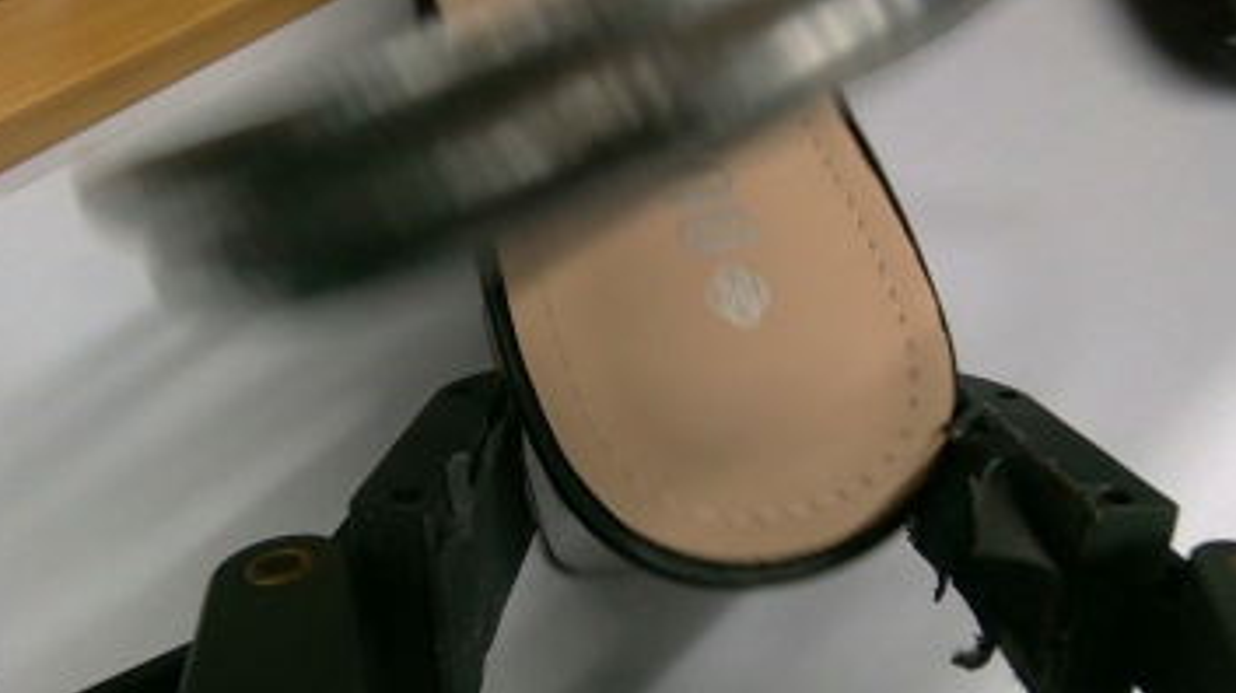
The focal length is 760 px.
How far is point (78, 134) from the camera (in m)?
0.134
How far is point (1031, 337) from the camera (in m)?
0.154
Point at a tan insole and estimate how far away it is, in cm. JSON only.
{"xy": [737, 344], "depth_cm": 8.9}
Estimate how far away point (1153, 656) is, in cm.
7.1
